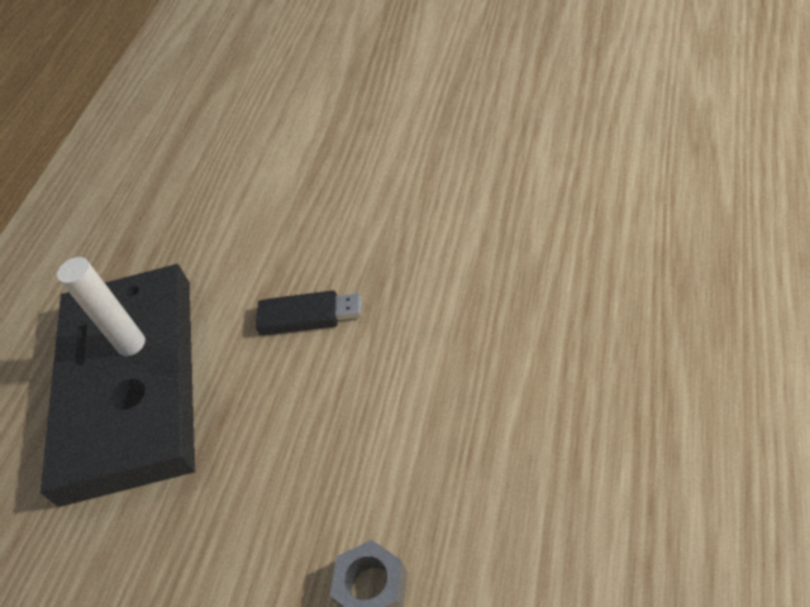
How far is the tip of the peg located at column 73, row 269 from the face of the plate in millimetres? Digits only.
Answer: 57
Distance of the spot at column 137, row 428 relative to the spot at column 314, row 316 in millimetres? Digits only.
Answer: 95
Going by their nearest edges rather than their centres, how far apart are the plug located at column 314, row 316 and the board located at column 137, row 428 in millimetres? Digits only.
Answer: 35
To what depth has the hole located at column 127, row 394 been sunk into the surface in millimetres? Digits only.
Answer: 13
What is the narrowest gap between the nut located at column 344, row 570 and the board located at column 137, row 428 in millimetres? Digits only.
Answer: 84
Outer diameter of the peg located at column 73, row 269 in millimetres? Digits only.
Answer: 14
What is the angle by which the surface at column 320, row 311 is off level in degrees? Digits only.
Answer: 1
